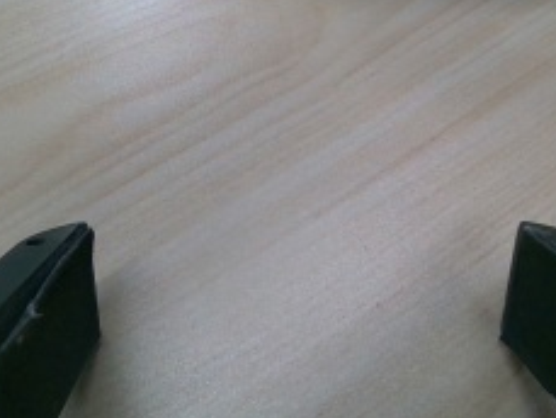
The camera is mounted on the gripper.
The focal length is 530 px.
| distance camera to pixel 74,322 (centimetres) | 8.5 |
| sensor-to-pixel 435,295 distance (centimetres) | 12.8 |
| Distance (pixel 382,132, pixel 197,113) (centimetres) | 5.3 |
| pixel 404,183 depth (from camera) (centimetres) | 14.4 |
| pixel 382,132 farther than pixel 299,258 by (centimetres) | 2.1 |
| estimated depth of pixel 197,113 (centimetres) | 15.3 |
